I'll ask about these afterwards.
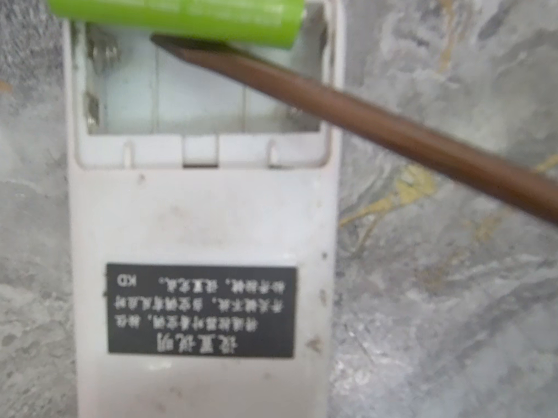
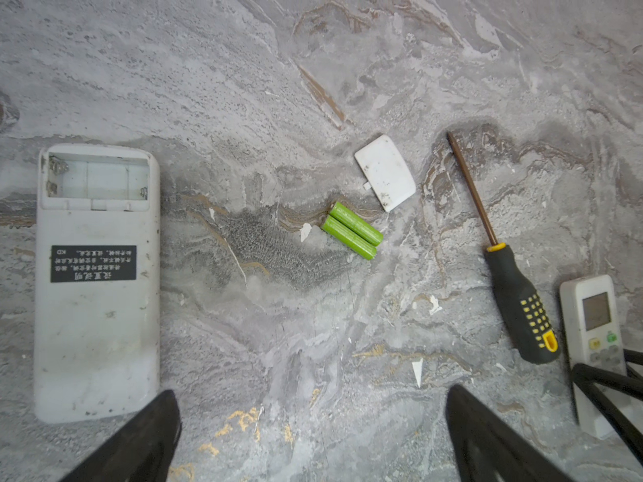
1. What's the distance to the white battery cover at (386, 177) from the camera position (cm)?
20.8 cm.
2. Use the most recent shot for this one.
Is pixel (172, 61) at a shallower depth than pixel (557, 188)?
Yes.
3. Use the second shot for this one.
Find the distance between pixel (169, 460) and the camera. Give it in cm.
8.3 cm.
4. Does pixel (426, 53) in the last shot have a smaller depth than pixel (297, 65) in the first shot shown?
No.
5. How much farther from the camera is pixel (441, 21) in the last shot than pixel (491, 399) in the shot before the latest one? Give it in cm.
14.8 cm.
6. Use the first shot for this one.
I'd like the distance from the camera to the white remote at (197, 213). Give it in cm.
6.9 cm.
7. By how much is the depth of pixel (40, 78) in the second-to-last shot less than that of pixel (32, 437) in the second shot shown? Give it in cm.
5.1 cm.
